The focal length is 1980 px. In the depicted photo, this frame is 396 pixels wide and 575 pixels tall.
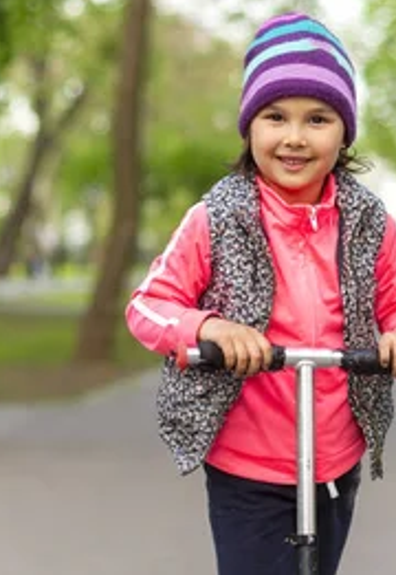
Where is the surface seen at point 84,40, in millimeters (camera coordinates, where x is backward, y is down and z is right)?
(-37970, -4684, -2155)

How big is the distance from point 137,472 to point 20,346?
46.5ft

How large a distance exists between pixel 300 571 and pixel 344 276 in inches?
25.1

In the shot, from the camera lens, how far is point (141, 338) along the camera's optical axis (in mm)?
4104

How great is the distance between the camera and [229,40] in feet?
132

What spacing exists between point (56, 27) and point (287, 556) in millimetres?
26547

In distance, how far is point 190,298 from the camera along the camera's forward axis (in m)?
4.12

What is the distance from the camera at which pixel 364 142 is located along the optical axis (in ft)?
172

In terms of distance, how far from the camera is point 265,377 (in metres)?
4.17

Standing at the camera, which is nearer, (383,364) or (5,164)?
(383,364)

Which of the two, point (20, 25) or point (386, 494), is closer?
point (386, 494)

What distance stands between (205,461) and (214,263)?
0.43 m

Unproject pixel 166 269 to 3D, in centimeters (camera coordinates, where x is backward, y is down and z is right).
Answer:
(-411, -4, -7)

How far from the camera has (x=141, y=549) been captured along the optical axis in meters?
9.40

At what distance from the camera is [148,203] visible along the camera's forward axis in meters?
65.2

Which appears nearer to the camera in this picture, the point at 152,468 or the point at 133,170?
the point at 152,468

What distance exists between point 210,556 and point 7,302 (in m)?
37.0

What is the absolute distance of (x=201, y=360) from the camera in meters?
3.84

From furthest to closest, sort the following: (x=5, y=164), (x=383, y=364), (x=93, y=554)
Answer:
1. (x=5, y=164)
2. (x=93, y=554)
3. (x=383, y=364)

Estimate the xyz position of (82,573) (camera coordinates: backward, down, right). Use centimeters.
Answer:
(-860, 125, -50)

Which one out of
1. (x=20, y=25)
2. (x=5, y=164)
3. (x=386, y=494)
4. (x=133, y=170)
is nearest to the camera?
(x=386, y=494)

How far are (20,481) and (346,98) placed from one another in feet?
26.7

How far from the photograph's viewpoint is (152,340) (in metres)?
4.05
